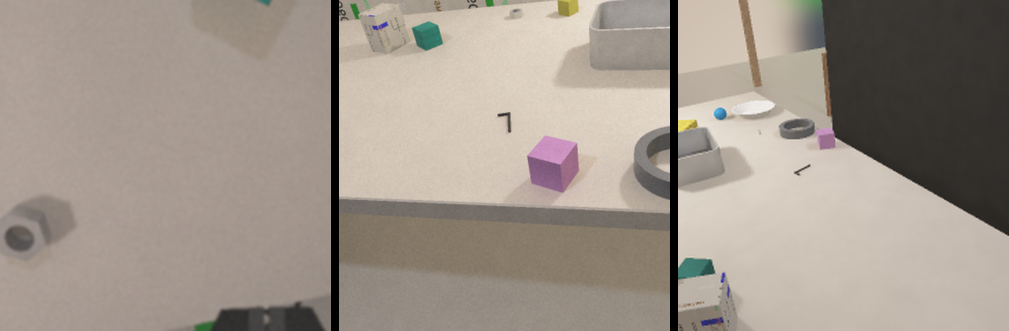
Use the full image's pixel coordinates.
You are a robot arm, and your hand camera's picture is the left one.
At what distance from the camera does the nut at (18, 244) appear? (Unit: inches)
~18.6 in
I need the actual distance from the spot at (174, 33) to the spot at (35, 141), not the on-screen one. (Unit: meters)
~0.097 m
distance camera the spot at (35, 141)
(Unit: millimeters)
~454 mm
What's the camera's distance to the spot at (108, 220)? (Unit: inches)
~18.4 in
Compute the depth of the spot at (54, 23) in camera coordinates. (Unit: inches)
~16.8 in
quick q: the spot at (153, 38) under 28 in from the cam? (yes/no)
yes
